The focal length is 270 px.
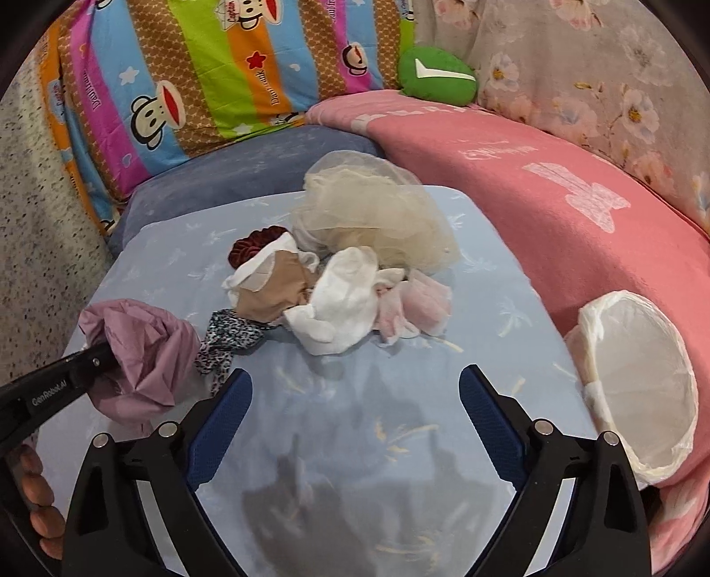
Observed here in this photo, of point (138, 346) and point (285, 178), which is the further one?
point (285, 178)

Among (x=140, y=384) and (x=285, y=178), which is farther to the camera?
(x=285, y=178)

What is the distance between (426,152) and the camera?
51.4 cm

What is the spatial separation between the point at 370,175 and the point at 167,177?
2.551 ft

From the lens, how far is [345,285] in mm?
202

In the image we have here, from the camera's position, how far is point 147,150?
57.1 centimetres

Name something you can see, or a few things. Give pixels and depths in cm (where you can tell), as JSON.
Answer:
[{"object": "striped cartoon quilt", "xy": [199, 66]}, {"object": "tan cloth", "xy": [270, 291], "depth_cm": 20.6}, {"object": "light blue sheet", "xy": [488, 289], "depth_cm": 27.1}, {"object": "white cloth", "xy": [346, 297], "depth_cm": 20.1}, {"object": "pink blanket", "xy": [532, 199], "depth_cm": 35.2}, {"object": "green cushion", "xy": [437, 75], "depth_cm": 82.2}]

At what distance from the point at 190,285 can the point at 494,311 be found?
350 mm

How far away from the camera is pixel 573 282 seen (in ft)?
1.077

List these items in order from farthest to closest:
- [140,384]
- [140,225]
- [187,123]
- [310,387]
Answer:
[187,123], [140,225], [310,387], [140,384]

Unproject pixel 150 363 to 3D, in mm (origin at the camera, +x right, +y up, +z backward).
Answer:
(-129, -41, -133)

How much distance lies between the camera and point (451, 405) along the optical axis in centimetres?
19.2

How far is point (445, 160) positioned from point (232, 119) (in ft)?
2.300

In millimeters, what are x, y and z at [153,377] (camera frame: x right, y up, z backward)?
(-123, -48, -128)

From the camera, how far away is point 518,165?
0.410m

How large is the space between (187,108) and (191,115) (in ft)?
0.095

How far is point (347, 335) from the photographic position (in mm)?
219

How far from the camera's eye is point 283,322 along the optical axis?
21.8cm
